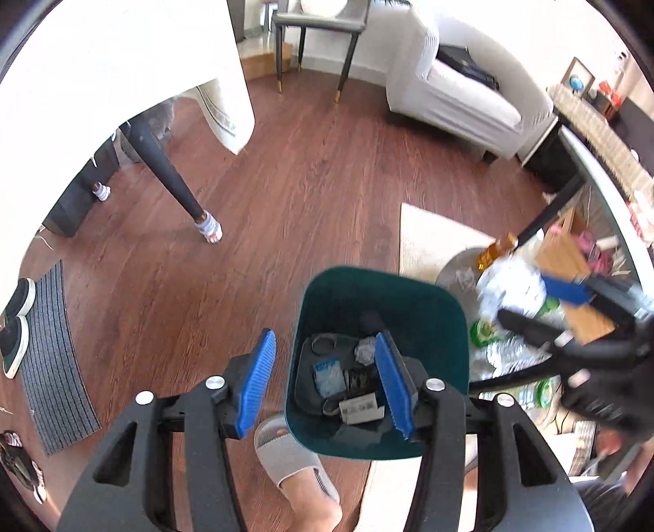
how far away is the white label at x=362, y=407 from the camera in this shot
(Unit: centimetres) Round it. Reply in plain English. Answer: Close to 45cm.
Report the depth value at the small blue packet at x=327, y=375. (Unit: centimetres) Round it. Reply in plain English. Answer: It's 48cm away.
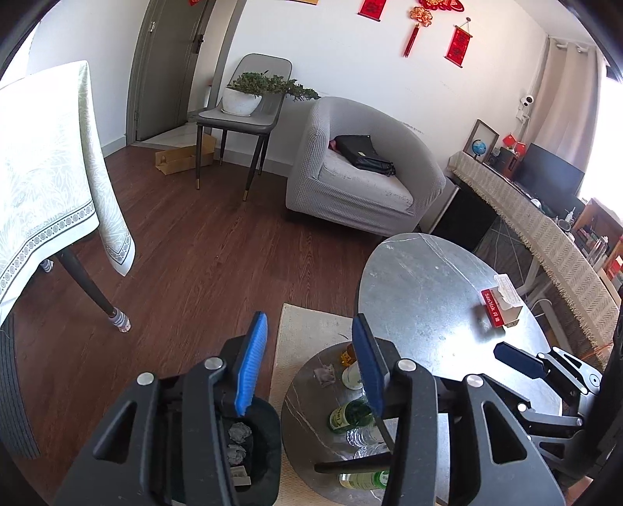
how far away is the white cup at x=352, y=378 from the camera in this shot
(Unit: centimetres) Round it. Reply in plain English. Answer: Close to 52cm.
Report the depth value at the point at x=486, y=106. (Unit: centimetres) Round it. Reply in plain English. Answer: It's 112cm away.
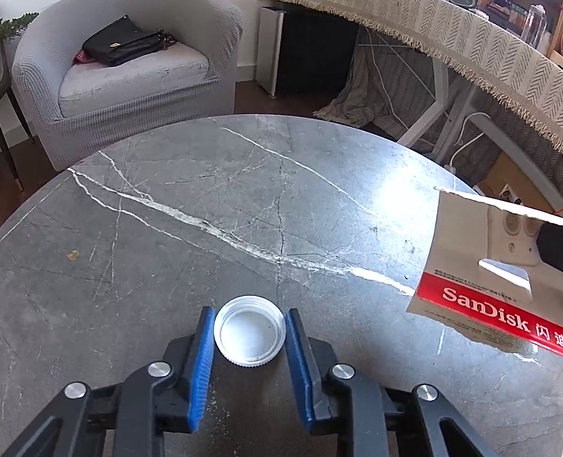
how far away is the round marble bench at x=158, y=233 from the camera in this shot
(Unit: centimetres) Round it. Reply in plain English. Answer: Close to 16cm.
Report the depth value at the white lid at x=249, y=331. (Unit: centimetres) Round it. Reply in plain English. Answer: It's 12cm away.
